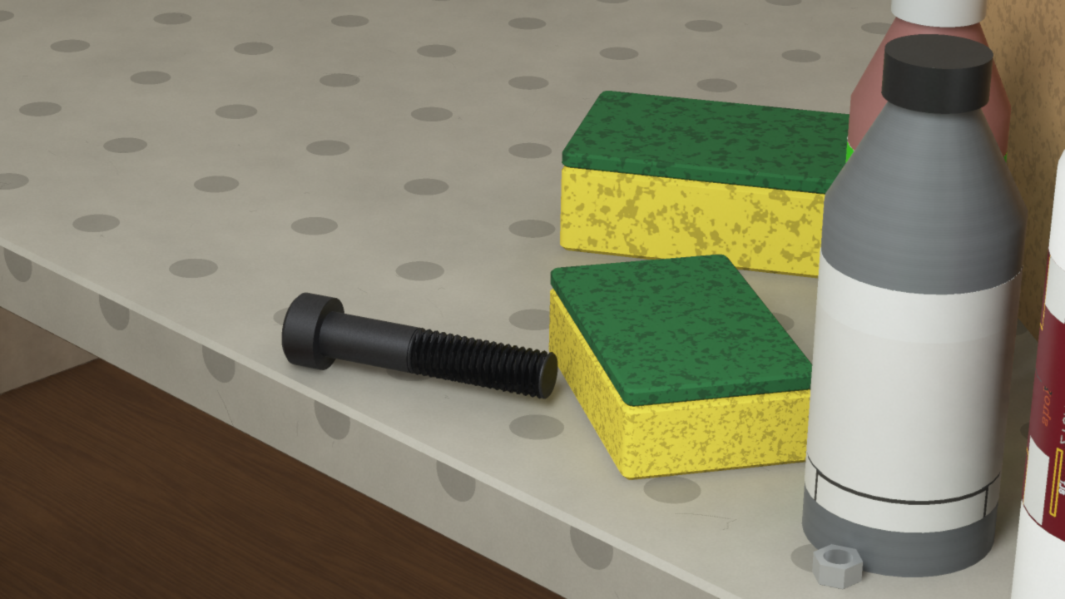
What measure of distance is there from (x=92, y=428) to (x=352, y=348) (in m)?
2.074

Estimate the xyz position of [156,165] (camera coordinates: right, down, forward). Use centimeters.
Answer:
(-15.1, -5.4, 104.6)

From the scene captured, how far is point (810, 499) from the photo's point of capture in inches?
30.37

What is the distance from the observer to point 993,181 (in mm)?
721

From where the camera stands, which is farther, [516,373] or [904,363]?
[516,373]

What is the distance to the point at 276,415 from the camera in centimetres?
87.9

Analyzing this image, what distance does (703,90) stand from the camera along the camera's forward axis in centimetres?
114.0

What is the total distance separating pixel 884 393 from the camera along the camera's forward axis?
736 mm

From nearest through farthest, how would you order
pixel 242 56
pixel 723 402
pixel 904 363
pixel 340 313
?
pixel 904 363 < pixel 723 402 < pixel 340 313 < pixel 242 56

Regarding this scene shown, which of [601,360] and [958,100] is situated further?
[601,360]

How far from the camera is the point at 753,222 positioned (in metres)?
0.950

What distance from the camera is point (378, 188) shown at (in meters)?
1.028

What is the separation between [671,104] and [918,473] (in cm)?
29.6

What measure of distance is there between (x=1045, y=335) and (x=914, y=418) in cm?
5.9

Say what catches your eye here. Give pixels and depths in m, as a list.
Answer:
- bottle (916, 323): 0.725 m
- sponge (700, 180): 0.949 m

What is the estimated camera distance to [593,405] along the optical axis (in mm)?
835

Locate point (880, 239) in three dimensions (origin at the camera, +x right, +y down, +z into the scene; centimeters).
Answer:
(9.6, -1.7, 71.9)
